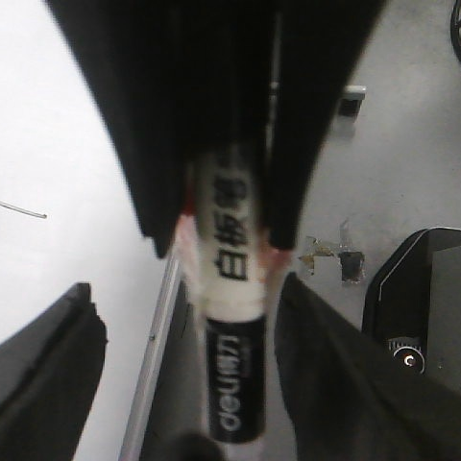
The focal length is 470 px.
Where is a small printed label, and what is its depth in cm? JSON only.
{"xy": [234, 345], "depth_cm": 9.0}
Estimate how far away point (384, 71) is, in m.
1.179
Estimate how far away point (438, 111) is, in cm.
110.7
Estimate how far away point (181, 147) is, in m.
0.075
